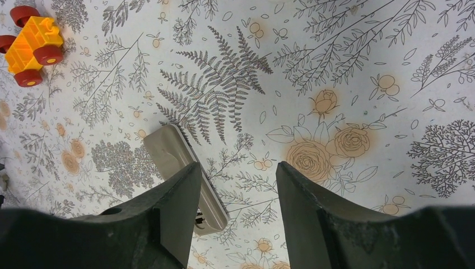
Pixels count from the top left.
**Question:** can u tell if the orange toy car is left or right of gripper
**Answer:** Left.

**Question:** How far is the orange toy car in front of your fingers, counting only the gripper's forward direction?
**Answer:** ~184 millimetres.

